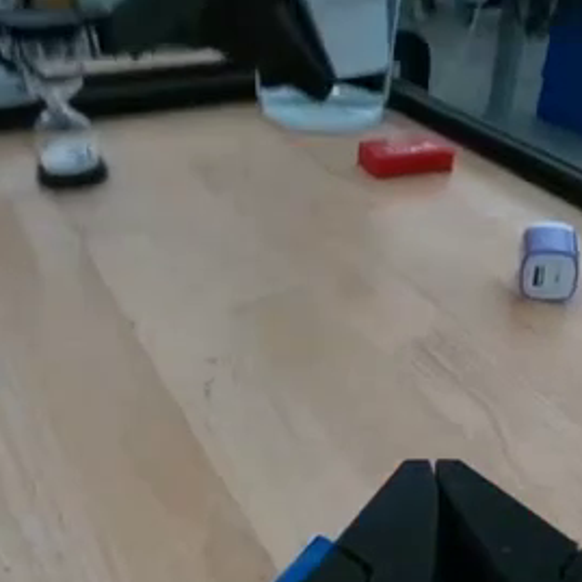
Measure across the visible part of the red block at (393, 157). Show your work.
Physical size ≈ 6.9 cm
Edges: (358, 160), (452, 153)
Size in the image = √((452 − 358)² + (160 − 153)²) = 94 px
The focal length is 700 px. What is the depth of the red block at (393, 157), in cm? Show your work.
Depth = focal length × physical size ÷ size in the image = 700 × 6.9 ÷ 94 = 51.4 cm
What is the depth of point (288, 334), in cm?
33.8
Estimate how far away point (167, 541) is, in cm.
23.6
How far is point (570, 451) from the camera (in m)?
0.28
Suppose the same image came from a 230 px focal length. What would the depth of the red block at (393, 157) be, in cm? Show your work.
Depth = focal length × physical size ÷ size in the image = 230 × 6.9 ÷ 94 = 16.9 cm
